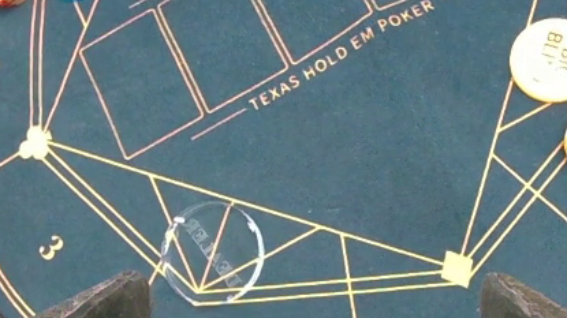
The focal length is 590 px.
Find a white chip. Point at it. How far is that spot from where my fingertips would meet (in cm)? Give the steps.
Where the fingertips would meet: at (309, 286), depth ≈ 14.9 cm
White chip: at (555, 56), depth ≈ 34.3 cm
Forward = object depth - fingertip depth = 34.3 - 14.9 = 19.4 cm
Right of the fingertips ≈ 13.2 cm
Down from the fingertips ≈ -11.0 cm
Total distance = √(forward² + right² + down²) = √(19.4² + 13.2² + (-11.0)²) = 25.9 cm
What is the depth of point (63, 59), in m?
0.407
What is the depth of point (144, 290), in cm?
14.8
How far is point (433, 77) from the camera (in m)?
0.358
